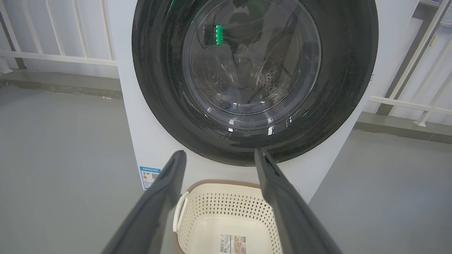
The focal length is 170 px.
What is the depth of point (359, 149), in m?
1.012
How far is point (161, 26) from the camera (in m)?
0.325
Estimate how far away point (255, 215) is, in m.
0.544
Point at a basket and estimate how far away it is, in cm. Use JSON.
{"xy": [226, 208], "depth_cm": 54.6}
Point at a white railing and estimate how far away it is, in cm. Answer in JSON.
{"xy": [56, 58], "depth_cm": 104.7}
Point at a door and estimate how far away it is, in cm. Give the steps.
Pixel: (346, 70)
Endpoints: (138, 83), (368, 83)
Size in pixels = 368 - 138 = 230 px
Physical size ≈ 46.8 cm
Depth = focal length · physical size / size in pixels = 170 · 46.8 / 230 = 34.6 cm
